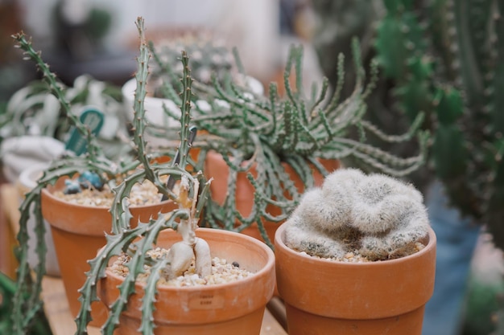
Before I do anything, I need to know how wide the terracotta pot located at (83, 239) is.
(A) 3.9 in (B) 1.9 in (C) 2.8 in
A
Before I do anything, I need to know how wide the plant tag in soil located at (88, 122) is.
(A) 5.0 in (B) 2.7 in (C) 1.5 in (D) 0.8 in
D
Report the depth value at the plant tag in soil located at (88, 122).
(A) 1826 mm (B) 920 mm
B
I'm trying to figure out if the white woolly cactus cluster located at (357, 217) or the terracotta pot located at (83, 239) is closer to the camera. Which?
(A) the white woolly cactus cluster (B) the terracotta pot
A
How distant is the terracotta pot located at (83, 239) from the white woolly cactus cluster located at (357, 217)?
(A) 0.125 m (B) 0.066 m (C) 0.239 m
C
